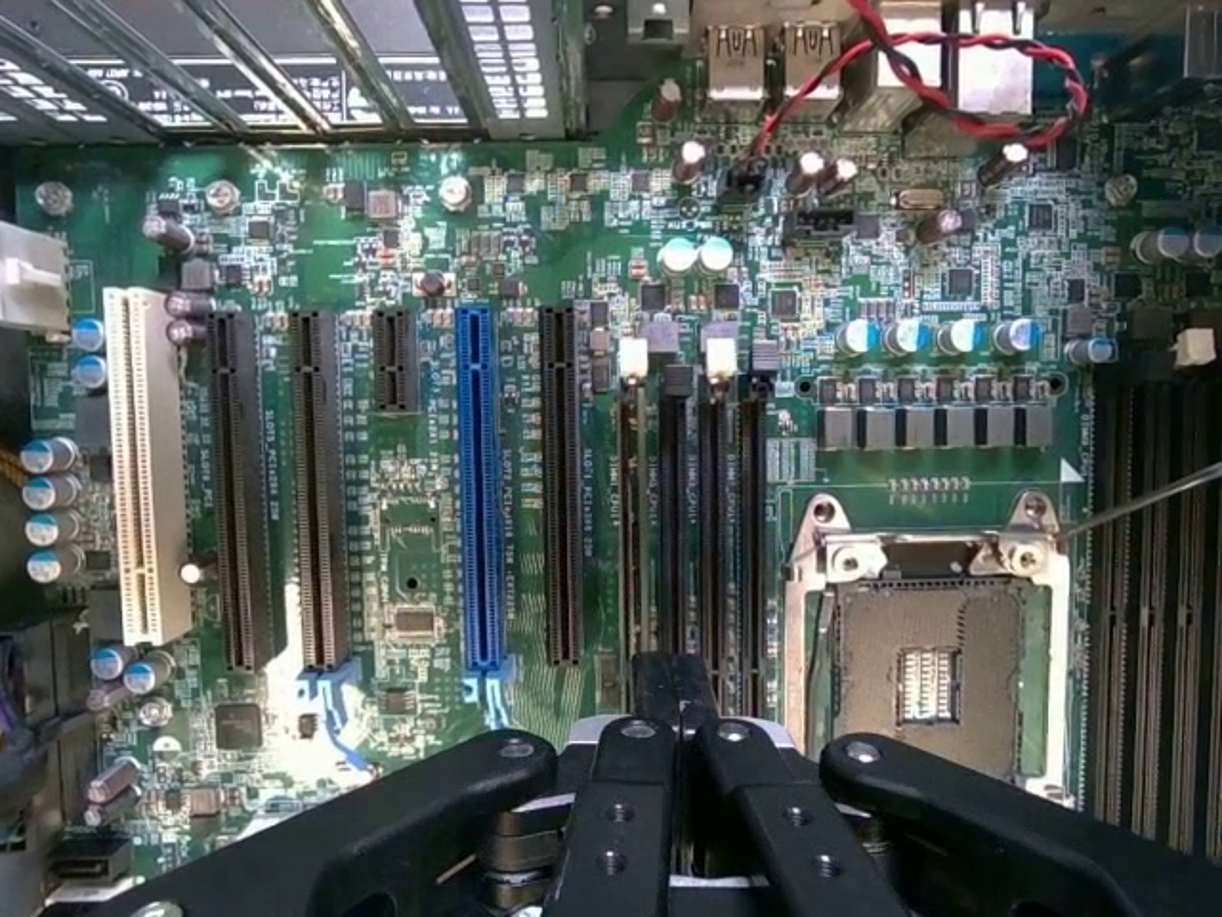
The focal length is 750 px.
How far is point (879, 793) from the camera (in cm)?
9.6
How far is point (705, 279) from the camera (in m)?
0.193
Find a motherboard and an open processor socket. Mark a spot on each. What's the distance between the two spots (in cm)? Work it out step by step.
Motherboard: at (421, 554), depth: about 19.6 cm
Open processor socket: at (928, 658), depth: about 19.9 cm
Offset in the image plane: about 13.7 cm
Depth offset = 19.9 - 19.6 = 0.3 cm
Distance = sqrt(offset in the image plane^2 + depth offset^2) = sqrt(13.7^2 + 0.3^2) = 13.7 cm
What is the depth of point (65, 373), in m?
0.191
